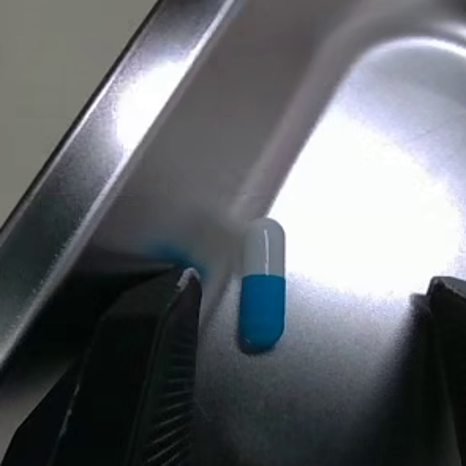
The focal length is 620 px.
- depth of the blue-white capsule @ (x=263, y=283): 10.2 cm
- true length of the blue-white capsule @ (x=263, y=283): 2.2 cm
